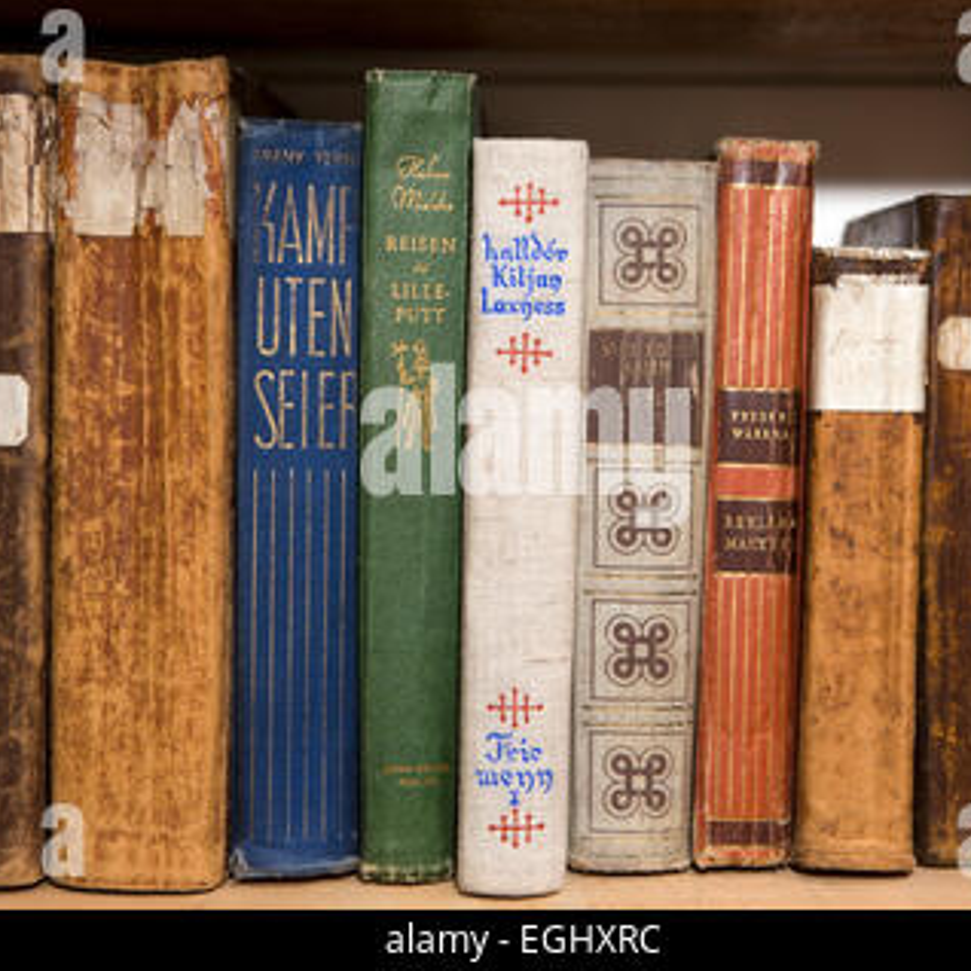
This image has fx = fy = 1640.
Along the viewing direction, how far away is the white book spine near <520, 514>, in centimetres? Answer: About 42.9 cm.
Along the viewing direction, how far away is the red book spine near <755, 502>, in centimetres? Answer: About 44.2 cm.
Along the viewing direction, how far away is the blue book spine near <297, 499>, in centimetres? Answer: About 43.5 cm.
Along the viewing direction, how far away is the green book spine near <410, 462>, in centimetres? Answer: About 43.2 cm.
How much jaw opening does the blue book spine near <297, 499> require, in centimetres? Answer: About 3.1 cm.
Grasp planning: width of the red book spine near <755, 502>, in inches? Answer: About 0.9 in.
